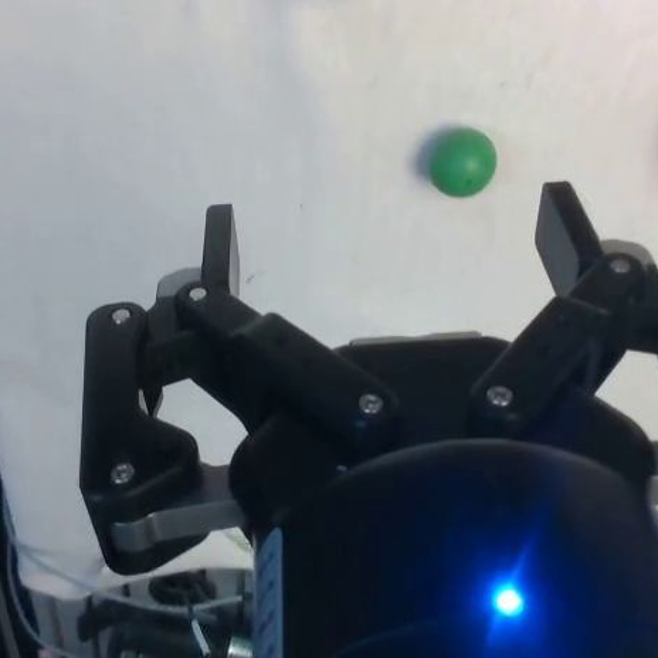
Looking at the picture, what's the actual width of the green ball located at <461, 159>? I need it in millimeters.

About 40 millimeters

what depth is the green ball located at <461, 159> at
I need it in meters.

About 0.543 meters

